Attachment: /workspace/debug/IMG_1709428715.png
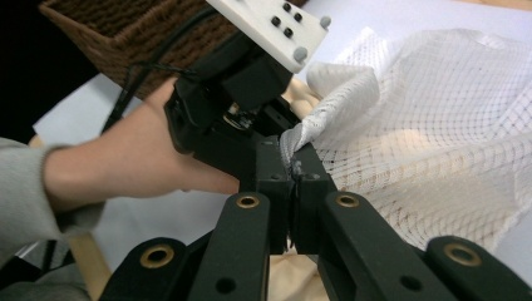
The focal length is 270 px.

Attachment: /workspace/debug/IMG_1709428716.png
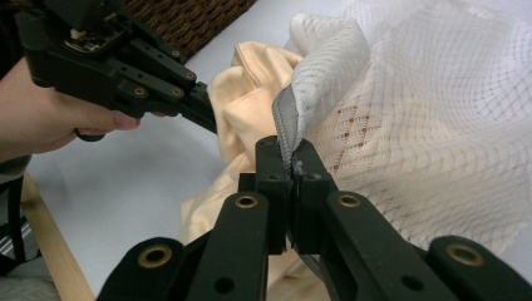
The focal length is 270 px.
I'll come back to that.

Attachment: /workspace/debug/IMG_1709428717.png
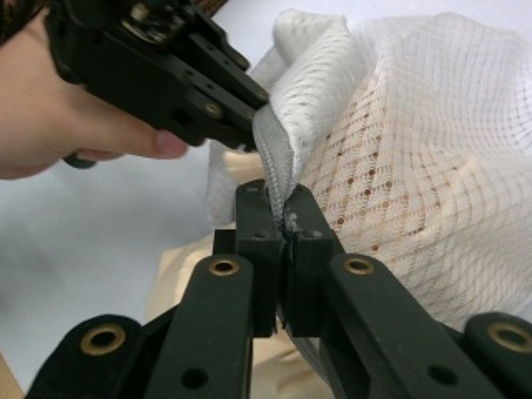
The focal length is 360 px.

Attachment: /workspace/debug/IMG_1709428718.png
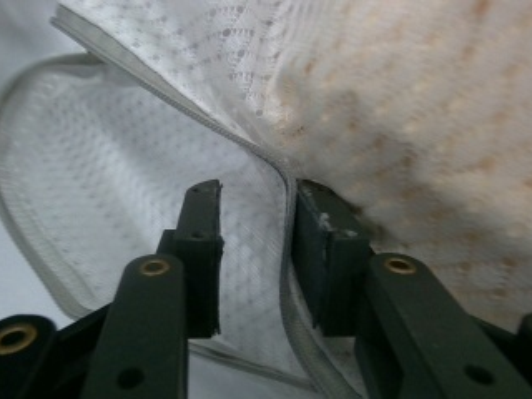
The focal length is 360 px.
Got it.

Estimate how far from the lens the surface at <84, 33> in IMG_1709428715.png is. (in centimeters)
around 30.3cm
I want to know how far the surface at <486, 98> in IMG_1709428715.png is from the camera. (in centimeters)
around 23.1cm
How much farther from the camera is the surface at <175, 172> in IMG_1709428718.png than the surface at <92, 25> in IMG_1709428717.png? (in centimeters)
2.7cm
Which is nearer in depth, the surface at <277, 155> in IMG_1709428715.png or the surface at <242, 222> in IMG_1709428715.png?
the surface at <242, 222> in IMG_1709428715.png
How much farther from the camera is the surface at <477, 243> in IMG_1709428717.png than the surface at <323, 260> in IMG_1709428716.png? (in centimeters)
9.1cm
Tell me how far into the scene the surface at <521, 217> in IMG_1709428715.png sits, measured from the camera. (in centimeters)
around 18.3cm
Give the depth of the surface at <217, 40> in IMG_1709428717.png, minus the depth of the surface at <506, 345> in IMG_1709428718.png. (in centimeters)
10.7cm
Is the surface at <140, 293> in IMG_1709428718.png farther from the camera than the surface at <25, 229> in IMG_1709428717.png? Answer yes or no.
no
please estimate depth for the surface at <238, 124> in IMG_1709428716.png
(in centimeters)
around 16.1cm
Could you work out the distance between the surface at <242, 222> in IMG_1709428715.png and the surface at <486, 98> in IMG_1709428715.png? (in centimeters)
around 26.3cm
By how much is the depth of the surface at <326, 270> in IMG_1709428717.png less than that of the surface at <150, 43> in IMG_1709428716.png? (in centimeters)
11.4cm
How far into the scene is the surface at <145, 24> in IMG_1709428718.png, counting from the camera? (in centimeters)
around 12.3cm
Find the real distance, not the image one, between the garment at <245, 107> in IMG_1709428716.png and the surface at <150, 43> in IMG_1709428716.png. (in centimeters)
around 8.9cm
